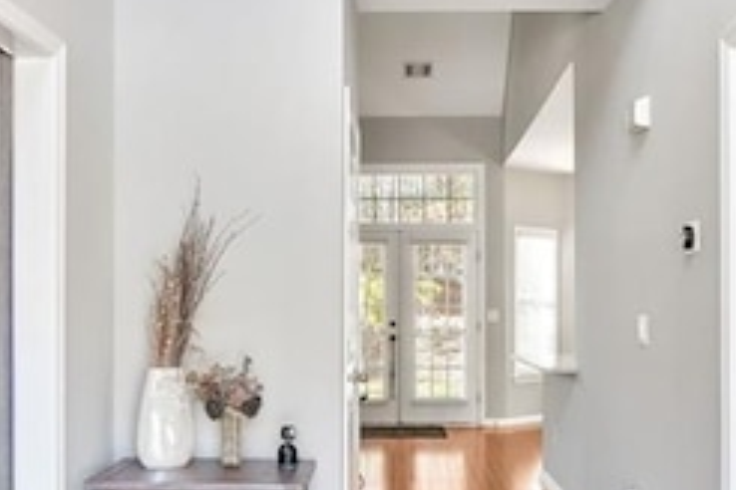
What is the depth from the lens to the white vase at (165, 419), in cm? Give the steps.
Opposite edges: (165, 367), (165, 471)
True size parallel to the image plane ≈ 36.3 cm
Size in pixels = 471 - 367 = 104 px
Focal length ≈ 890 px
Distance from the camera = focal length * true size / size in pixels = 890 * 36.3 / 104 = 310.6 cm
